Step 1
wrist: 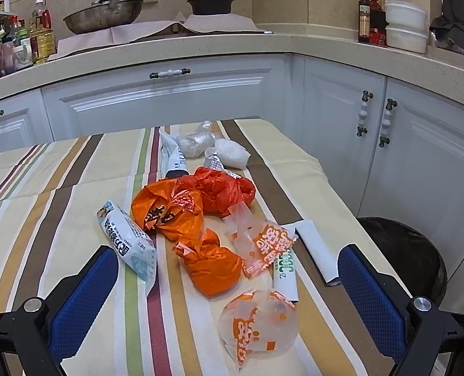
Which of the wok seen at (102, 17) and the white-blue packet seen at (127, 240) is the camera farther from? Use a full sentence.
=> Between the wok seen at (102, 17) and the white-blue packet seen at (127, 240), the more distant from the lens is the wok.
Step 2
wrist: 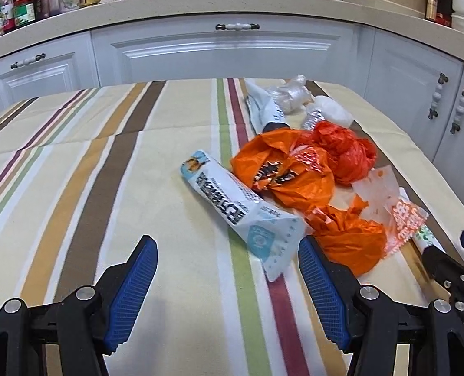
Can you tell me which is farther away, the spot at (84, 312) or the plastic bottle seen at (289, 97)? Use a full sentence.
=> Comparing the plastic bottle seen at (289, 97) and the spot at (84, 312), the more distant object is the plastic bottle seen at (289, 97).
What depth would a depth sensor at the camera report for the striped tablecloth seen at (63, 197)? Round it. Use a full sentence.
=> The camera sees the striped tablecloth seen at (63, 197) at a depth of 22 centimetres.
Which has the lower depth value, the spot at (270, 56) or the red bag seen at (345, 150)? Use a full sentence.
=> Between the spot at (270, 56) and the red bag seen at (345, 150), the one more in the foreground is the red bag seen at (345, 150).
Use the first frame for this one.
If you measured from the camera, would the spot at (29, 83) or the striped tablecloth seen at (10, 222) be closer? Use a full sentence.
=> When the spot at (29, 83) and the striped tablecloth seen at (10, 222) are compared by distance to the camera, the closer is the striped tablecloth seen at (10, 222).
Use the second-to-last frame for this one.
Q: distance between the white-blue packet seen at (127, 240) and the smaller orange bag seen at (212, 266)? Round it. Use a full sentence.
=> From the white-blue packet seen at (127, 240) to the smaller orange bag seen at (212, 266) it is 9 centimetres.
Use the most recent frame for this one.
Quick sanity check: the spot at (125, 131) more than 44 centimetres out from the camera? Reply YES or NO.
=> NO
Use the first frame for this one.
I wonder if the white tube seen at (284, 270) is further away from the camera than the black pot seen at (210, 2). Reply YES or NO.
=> NO
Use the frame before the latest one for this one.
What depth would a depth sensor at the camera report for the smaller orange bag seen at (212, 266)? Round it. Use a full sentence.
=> In camera coordinates, the smaller orange bag seen at (212, 266) has a depth of 20 centimetres.
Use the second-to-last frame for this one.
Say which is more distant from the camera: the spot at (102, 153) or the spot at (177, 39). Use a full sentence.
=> Of the spot at (102, 153) and the spot at (177, 39), the camera is farther from the spot at (177, 39).
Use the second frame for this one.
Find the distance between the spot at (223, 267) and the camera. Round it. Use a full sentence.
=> Relative to the camera, the spot at (223, 267) sits at a depth of 17 centimetres.
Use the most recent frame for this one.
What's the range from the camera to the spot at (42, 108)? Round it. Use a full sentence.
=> From the lens, the spot at (42, 108) is about 41 centimetres away.
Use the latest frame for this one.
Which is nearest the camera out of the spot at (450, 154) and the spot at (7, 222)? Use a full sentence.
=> When the spot at (450, 154) and the spot at (7, 222) are compared by distance to the camera, the closer is the spot at (7, 222).
